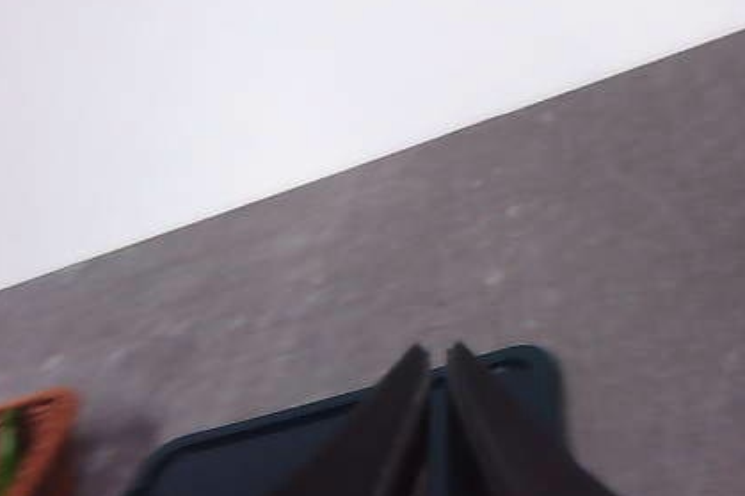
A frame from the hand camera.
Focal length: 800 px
(1) What's the distance from my viewpoint to the black tray near (240, 491)? [centimeters] Format: JSON
Solution: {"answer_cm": 44.8}
(2) need to line the fingers up with the black tray near (240, 491), which way, left or right? Format: JSON
Solution: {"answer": "left"}
(3) How far above or below the gripper's pointing line is the black tray near (240, 491) in the wrist camera image? [centimeters] Format: JSON Use signs: + is up.
Solution: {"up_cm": -25.4}
